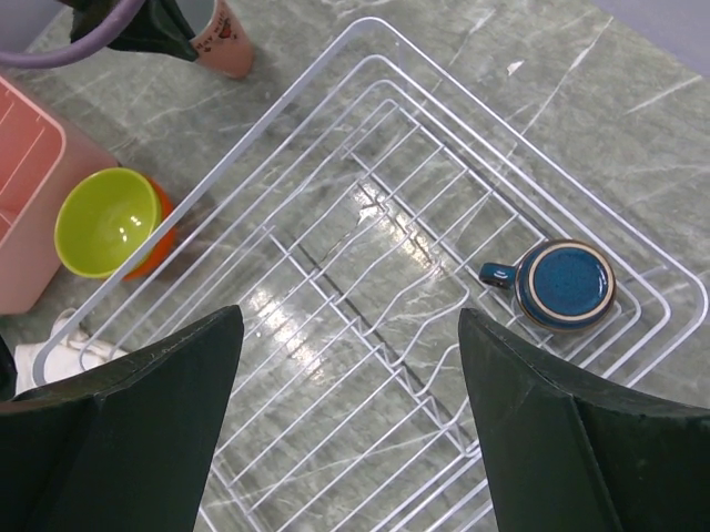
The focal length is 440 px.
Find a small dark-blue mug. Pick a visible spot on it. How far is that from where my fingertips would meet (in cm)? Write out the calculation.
Where the fingertips would meet: at (347, 317), depth: about 14.9 cm
Small dark-blue mug: at (566, 284), depth: about 27.6 cm
Ahead = object depth - fingertip depth = 27.6 - 14.9 = 12.7 cm
Right of the fingertips: about 13.4 cm
Down from the fingertips: about -0.5 cm
Distance = sqrt(ahead^2 + right^2 + down^2) = sqrt(12.7^2 + 13.4^2 + (-0.5)^2) = 18.5 cm
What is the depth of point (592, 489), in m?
0.062
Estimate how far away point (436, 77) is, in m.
0.429
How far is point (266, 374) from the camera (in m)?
0.428
